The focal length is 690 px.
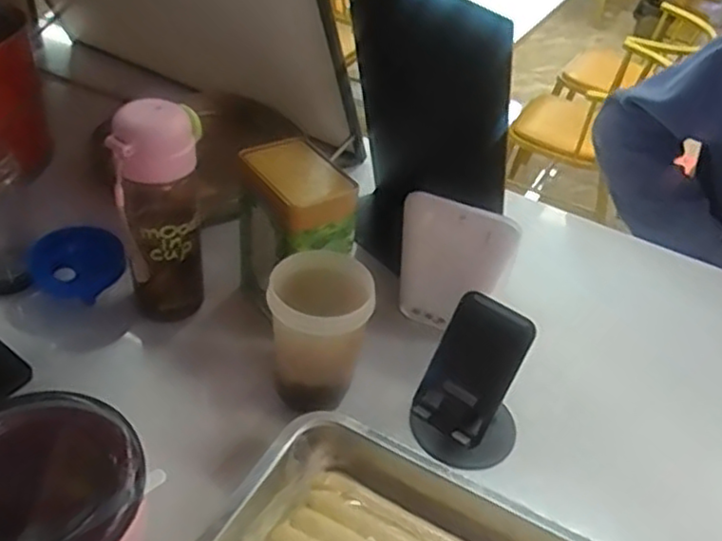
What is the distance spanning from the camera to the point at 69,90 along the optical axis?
3.397 feet

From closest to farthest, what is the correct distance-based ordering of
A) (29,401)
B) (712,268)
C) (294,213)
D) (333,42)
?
(29,401)
(294,213)
(333,42)
(712,268)

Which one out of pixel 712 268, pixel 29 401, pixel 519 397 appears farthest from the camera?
pixel 712 268

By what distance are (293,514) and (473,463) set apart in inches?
6.68

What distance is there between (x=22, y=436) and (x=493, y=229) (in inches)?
16.47

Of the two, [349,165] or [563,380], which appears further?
[349,165]

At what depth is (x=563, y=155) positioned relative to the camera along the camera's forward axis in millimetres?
2810

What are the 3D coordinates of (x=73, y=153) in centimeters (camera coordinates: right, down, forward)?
(-37.7, -15.4, 90.0)

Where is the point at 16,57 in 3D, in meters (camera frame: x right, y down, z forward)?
(-0.385, -0.238, 0.768)

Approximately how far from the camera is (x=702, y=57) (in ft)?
2.941

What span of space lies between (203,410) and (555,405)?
34.8 centimetres

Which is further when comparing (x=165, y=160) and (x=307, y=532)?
(x=165, y=160)

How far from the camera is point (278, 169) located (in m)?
0.635

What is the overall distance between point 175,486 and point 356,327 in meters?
0.192

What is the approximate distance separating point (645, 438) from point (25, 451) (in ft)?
1.897

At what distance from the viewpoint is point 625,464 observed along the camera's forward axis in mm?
672

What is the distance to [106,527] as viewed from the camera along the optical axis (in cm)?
43.3

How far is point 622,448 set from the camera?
2.255 ft

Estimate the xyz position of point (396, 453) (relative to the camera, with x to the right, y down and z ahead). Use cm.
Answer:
(2.9, 14.7, 55.4)

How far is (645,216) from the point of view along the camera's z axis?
965 mm

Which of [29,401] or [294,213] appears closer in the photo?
[29,401]

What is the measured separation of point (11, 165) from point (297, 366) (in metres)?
0.320

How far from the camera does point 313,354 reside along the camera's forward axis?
22.70 inches
